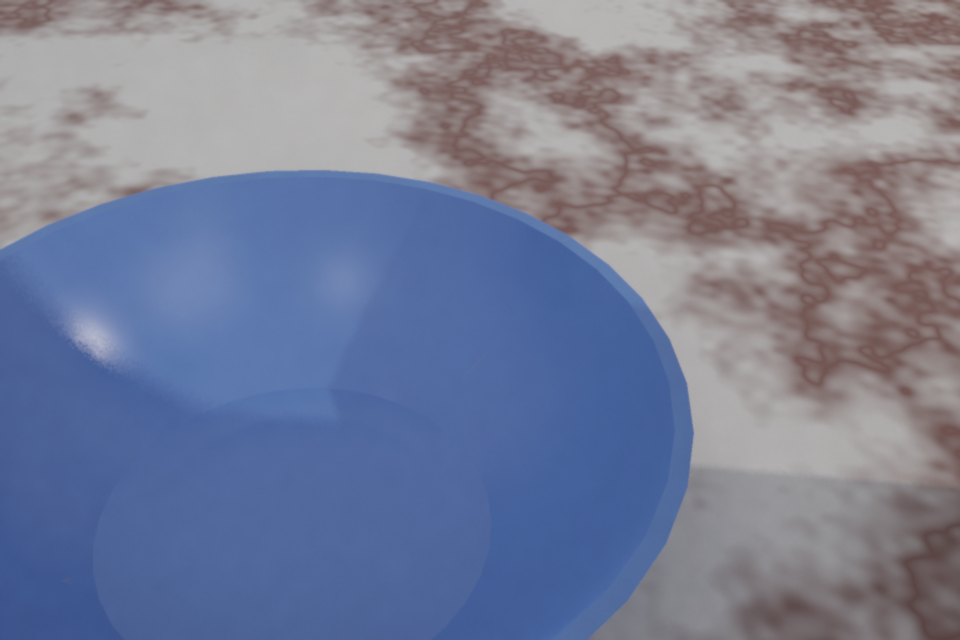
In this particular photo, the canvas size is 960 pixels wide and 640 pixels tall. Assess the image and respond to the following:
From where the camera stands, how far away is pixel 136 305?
0.207 metres

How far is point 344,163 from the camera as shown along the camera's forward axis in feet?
0.983

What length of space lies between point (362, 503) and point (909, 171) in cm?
20.9

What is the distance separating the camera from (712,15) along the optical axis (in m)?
0.402

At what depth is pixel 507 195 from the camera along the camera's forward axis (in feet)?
0.948

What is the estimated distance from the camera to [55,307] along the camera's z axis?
0.196m

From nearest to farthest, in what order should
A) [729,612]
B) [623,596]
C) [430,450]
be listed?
[623,596] < [729,612] < [430,450]

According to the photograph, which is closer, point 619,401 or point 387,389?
point 619,401

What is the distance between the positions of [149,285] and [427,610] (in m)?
0.090

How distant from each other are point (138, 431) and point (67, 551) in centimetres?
3.1

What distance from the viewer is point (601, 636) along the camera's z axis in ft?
0.575

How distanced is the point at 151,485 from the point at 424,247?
0.240 feet

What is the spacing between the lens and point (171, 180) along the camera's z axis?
0.289 meters

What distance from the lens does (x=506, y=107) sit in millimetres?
332

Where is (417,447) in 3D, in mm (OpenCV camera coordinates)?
(-13, 26, 204)

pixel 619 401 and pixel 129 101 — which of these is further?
pixel 129 101

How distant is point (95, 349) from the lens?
200 millimetres

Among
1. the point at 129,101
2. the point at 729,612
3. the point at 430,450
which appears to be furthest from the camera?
the point at 129,101

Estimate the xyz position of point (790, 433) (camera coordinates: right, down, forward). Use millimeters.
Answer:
(67, 24, 216)

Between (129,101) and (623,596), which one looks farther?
(129,101)

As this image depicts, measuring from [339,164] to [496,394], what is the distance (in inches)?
4.79

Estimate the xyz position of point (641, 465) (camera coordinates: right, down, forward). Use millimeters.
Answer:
(26, 24, 165)

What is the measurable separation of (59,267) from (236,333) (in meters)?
0.038
